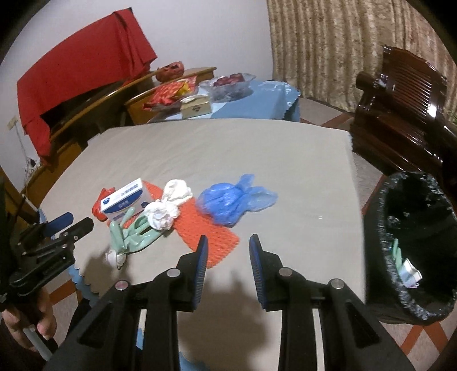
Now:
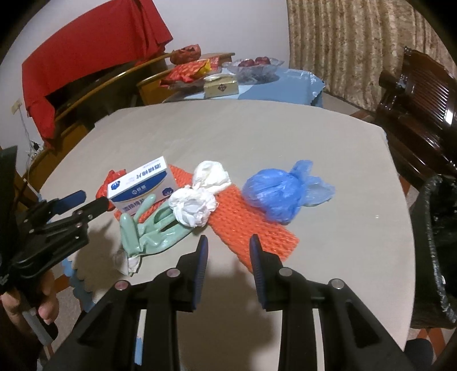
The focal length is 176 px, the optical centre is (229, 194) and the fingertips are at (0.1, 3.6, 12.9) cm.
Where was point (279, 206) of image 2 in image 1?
[221, 212]
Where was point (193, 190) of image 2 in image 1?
[161, 203]
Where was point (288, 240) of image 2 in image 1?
[229, 238]
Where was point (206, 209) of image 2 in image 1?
[168, 216]
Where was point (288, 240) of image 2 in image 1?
[229, 239]
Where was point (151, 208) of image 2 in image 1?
[133, 217]
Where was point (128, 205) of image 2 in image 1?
[116, 216]
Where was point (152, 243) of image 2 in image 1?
[133, 243]
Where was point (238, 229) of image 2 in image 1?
[193, 231]
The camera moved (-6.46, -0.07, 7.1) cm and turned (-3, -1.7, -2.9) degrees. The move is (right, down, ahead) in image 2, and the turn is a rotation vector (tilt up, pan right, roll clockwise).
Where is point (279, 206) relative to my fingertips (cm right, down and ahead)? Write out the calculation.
Same point in image 1: (221, 212)
Lens distortion: small
With the camera's turn undone = (221, 212) rotated by (3, 1.7, 2.9) degrees = (226, 202)
Disparity in x = 226 - 279 = -53 px
Pixels from centre = 226 - 229 = -3 px
Depth = (focal length * move right - pixels from centre * move ahead) / disparity = (176 * (-6.46) - (-3) * 7.1) / (-53) = (-1136.96 - (-21.3)) / (-53) = -1115.66 / (-53) = 21.1 cm
Right of the camera ≈ 6.3 cm
Down from the camera ≈ 1.5 cm
From the fingertips = (right, down, depth) - fingertips = (6.3, 1.5, 21.1) - (0.1, 3.6, 12.9) = (6.2, -2.1, 8.2) cm
Would the fingertips close on that exact spot? no
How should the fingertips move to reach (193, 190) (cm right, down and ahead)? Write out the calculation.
Same point in image 1: (161, 203)
Lens distortion: too large to triangulate
Estimated depth ≈ 22.6 cm
Right of the camera = (x - centre x) * depth / focal length = (193 - 229) * 22.6 / 176 = -4.6 cm
Down from the camera = (y - centre y) * depth / focal length = (190 - 194) * 22.6 / 176 = -0.5 cm
From the fingertips = (right, down, depth) - fingertips = (-4.6, -0.5, 22.6) - (0.1, 3.6, 12.9) = (-4.7, -4.1, 9.7) cm
Would the fingertips close on that exact spot? no
